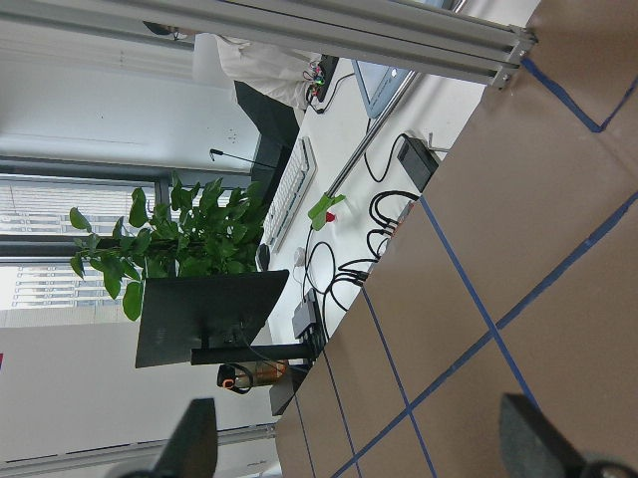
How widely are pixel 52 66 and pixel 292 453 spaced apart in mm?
3086

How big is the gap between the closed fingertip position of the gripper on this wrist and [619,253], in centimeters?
38.1

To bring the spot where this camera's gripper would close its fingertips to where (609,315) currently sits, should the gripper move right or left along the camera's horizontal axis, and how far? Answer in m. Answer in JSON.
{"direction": "right", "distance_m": 0.262}

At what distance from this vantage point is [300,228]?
1.377m

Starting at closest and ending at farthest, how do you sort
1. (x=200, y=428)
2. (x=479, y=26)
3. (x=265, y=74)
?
(x=200, y=428) → (x=479, y=26) → (x=265, y=74)

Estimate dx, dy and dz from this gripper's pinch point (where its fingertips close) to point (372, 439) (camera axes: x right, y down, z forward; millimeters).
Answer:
(81, 308, 683)

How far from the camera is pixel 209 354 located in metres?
1.167

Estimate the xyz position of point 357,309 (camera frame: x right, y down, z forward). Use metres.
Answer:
(0.070, 0.136, 0.899)

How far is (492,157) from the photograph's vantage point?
22.66 inches

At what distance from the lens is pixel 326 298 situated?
117.3cm

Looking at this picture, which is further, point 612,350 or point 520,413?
point 612,350

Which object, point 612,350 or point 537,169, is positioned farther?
point 537,169

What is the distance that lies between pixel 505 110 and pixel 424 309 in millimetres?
307

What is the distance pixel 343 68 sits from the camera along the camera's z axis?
1122 millimetres

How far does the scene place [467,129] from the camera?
61.7 centimetres

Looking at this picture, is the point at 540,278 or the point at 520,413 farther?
the point at 540,278

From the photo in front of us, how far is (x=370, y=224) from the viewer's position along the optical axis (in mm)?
1004

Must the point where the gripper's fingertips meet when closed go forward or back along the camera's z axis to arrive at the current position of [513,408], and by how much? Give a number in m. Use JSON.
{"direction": "back", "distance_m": 0.026}

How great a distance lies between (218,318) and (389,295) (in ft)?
1.682

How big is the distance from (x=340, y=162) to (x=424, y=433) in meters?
0.656

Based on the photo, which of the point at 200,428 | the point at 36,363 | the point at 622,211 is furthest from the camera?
the point at 36,363

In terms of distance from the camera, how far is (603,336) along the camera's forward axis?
44.3 centimetres

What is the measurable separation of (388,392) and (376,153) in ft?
1.582

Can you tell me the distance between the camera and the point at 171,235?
2.985 m

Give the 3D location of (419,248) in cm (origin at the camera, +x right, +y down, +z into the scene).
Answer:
(15.1, 1.5, 71.5)

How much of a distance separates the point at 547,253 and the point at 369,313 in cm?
40.8

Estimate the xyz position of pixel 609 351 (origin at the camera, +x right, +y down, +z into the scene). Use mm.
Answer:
(273, 106, 438)
